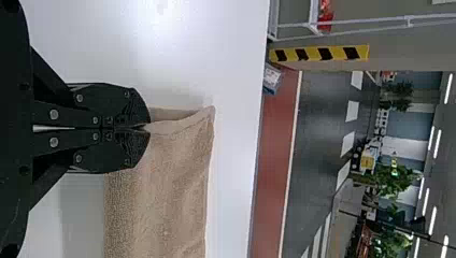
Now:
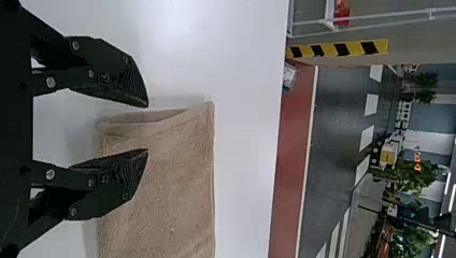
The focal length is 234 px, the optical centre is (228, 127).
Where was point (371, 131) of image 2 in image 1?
[352, 137]
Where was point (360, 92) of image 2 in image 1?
[342, 98]
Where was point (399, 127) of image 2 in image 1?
[378, 133]
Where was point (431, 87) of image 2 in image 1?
[407, 96]
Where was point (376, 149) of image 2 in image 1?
[357, 155]
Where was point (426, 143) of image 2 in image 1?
[402, 149]
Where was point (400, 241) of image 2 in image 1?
[378, 244]
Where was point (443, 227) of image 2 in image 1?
[418, 230]
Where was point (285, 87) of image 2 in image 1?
[270, 90]
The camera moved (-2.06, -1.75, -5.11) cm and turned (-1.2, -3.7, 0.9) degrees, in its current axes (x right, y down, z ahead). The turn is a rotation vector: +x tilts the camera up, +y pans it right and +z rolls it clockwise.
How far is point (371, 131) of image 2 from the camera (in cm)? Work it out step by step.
Same point in image 1: (352, 137)
Lens distortion: small
Without the rotation = (352, 137) rotated by (1.2, 3.7, -0.9) degrees = (372, 130)
Shift in x = 372 - 371 = 1 px, too small to triangulate
Depth by eye ≈ 699.2 cm
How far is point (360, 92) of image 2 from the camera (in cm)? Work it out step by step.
Same point in image 1: (342, 98)
Lens distortion: small
Without the rotation = (342, 98) rotated by (1.2, 3.7, -0.9) degrees = (361, 90)
Shift in y = 90 - 92 = -2 px, too small to triangulate
Depth by eye ≈ 506.3 cm
